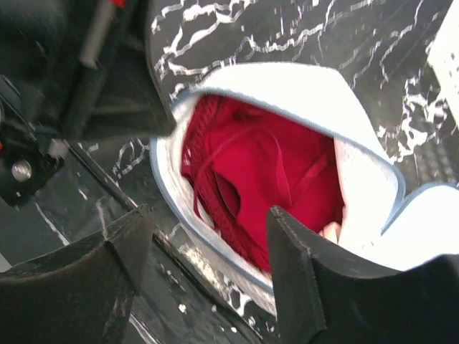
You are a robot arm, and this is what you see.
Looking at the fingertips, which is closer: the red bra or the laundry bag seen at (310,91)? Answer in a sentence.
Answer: Of the laundry bag and the red bra, the fingertips are closer to the red bra.
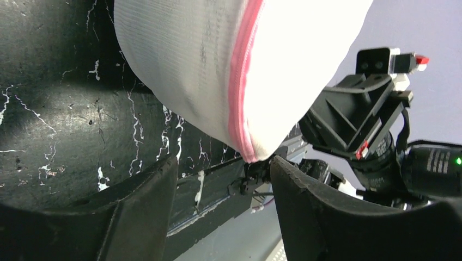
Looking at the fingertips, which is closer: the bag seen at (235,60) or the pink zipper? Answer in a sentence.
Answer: Of the pink zipper and the bag, the fingertips are closer to the pink zipper.
